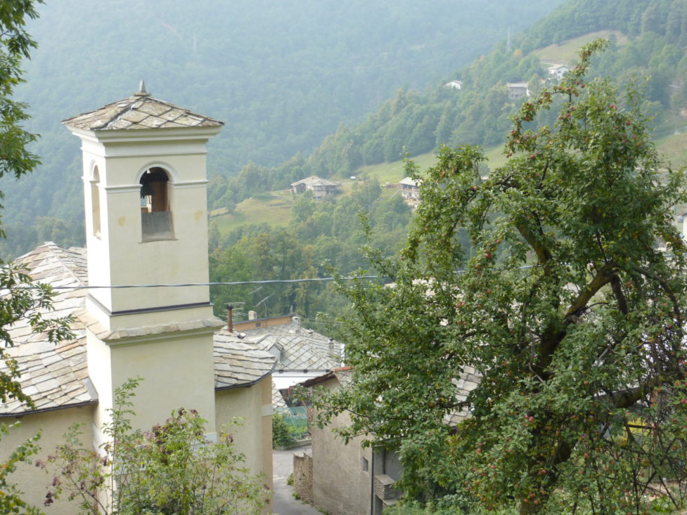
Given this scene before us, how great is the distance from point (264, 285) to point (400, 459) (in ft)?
157

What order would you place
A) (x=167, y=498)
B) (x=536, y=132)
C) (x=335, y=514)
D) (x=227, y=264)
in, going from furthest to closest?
(x=227, y=264) > (x=335, y=514) > (x=536, y=132) > (x=167, y=498)

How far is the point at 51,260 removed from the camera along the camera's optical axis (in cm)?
1509

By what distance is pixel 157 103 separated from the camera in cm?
1032

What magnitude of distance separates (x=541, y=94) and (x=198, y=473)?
5.26m

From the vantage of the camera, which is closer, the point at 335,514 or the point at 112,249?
the point at 112,249

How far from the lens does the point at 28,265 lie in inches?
625

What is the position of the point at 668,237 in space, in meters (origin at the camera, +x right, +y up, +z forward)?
(3.20, 0.20, 7.80)

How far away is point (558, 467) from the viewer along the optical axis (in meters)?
7.10

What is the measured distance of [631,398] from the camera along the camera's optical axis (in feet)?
24.9

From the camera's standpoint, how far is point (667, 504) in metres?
9.19

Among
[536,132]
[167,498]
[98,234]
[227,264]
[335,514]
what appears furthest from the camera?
[227,264]

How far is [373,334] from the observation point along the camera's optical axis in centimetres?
861

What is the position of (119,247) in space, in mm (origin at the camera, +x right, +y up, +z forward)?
(-2836, 124, 10004)

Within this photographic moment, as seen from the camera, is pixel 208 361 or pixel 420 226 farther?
pixel 208 361

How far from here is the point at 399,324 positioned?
27.5ft

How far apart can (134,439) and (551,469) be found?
4.11 metres

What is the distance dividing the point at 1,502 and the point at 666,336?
18.4ft

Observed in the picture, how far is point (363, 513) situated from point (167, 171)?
8619 mm

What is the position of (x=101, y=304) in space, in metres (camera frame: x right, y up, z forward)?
(-3.13, -0.61, 10.23)

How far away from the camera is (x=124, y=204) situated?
9973 mm

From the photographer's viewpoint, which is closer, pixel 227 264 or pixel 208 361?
pixel 208 361

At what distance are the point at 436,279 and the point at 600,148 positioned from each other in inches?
88.1
